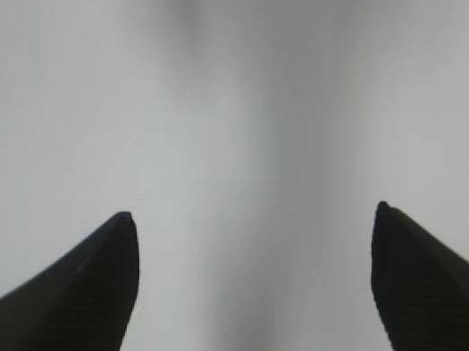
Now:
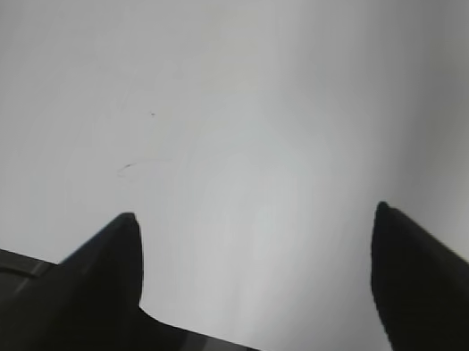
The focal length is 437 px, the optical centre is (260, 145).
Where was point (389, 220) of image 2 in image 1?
on the gripper
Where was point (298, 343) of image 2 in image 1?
out of view
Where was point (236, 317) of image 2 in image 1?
out of view
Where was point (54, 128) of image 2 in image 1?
out of view
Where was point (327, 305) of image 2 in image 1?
out of view
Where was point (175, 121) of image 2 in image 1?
out of view
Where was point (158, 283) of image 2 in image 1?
out of view
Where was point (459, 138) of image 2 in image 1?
[312, 338]
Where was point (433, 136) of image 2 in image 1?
[282, 344]
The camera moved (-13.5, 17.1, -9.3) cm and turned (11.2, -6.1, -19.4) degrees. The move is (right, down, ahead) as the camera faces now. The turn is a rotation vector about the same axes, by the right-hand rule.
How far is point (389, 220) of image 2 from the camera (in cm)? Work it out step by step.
Match in image 1: it moves with the camera, so can't triangulate
Estimated depth ~ 10.9 cm
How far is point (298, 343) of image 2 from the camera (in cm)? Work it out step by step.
Match in image 1: out of view, so can't triangulate
Estimated depth ~ 34.5 cm
